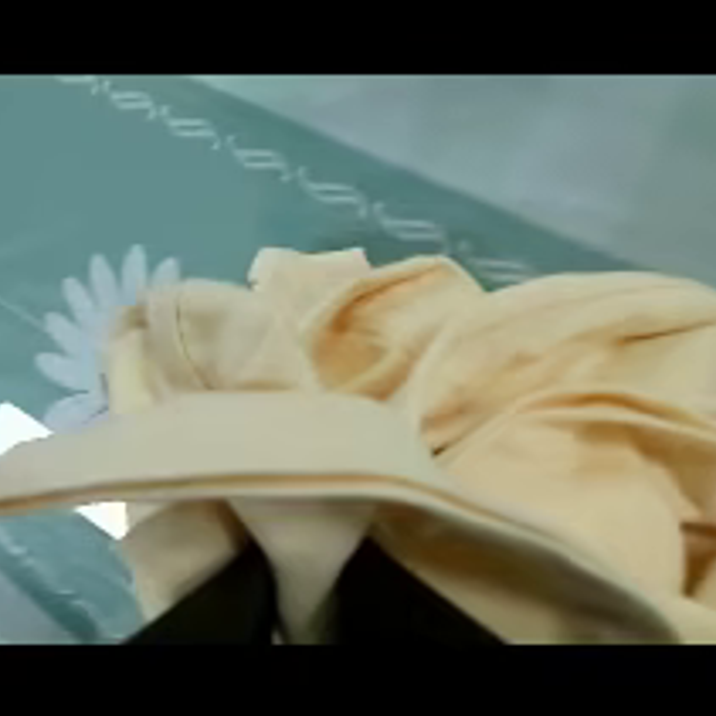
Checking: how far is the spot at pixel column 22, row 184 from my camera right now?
378 millimetres
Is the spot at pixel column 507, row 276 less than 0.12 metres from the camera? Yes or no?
no
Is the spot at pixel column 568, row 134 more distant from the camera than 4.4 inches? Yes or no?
yes
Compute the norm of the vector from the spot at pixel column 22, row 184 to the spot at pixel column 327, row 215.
172 millimetres
